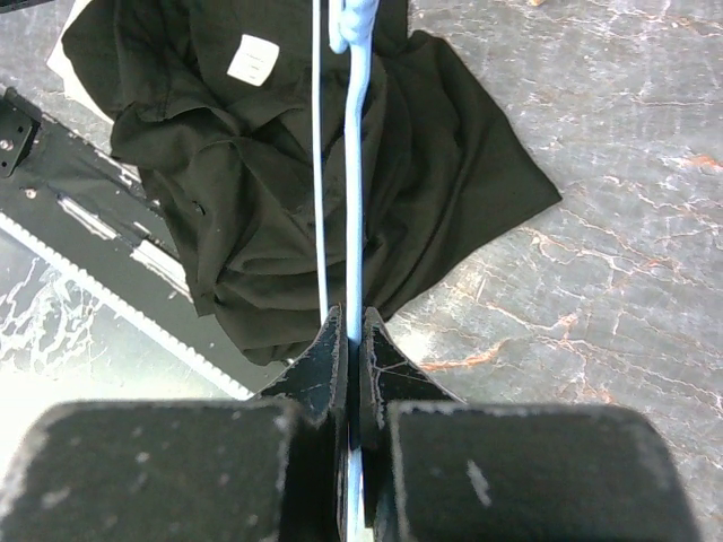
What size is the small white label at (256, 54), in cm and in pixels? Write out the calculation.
Physical span ≈ 3.3 cm
Edges: (244, 82), (263, 39)
Span in pixels = √((263 - 244)² + (82 - 39)²) = 47 px
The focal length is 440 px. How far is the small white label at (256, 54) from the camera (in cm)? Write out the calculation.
Distance from the camera = focal length × physical span / span in pixels = 440 × 3.3 / 47 = 30.9 cm
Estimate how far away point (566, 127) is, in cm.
36.4
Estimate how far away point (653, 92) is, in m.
0.35
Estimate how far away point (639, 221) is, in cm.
36.1
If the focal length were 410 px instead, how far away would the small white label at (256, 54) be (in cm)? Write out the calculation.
Distance from the camera = focal length × physical span / span in pixels = 410 × 3.3 / 47 = 28.8 cm
